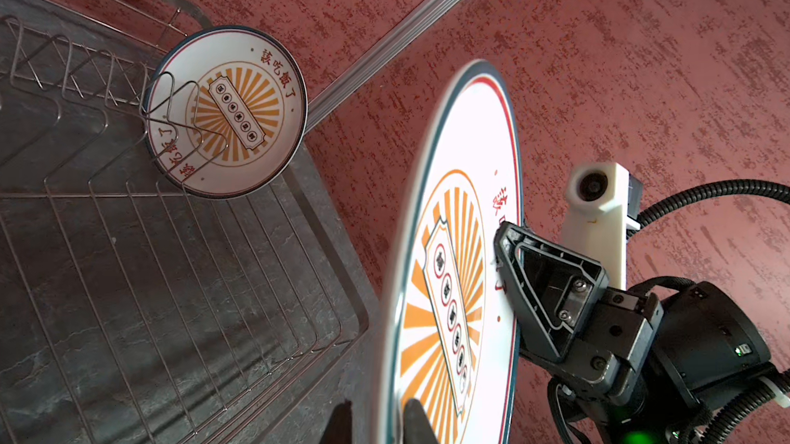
The glossy round plate at (x=224, y=106) is roughly 17.3 centimeters across.
The distance from the camera to the glossy round plate at (x=224, y=106) is 38.6 centimeters.
